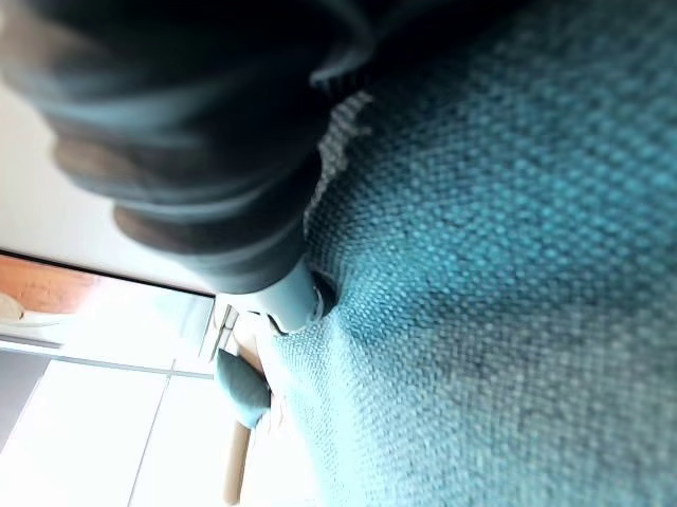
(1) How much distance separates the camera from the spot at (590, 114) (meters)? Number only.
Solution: 0.061
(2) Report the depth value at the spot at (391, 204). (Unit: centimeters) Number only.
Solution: 9.3
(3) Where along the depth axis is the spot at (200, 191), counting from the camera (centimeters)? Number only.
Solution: 6.5
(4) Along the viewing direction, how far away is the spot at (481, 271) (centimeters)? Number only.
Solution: 8.3
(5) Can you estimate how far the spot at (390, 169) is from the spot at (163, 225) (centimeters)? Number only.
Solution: 5.9
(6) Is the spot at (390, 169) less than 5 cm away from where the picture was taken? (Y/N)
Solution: N
